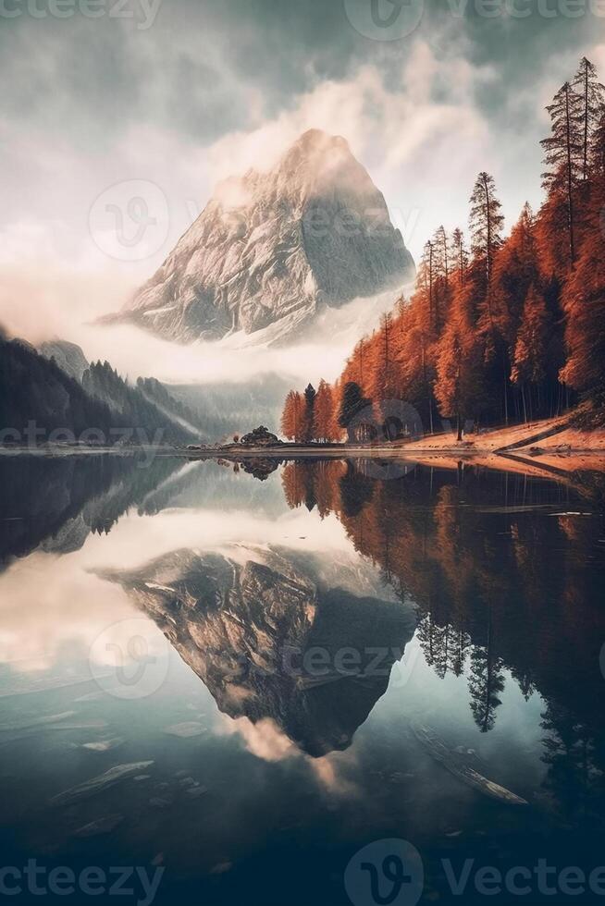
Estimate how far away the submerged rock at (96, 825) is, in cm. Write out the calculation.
Endpoints: (75, 830), (123, 820)
Physical size ≈ 27.5 cm
Size in pixels = √((123 − 75)² + (830 − 820)²) = 49 px
Focal length ≈ 550 px
Distance from the camera = focal length × physical size ÷ size in pixels = 550 × 27.5 ÷ 49 = 308.7 cm
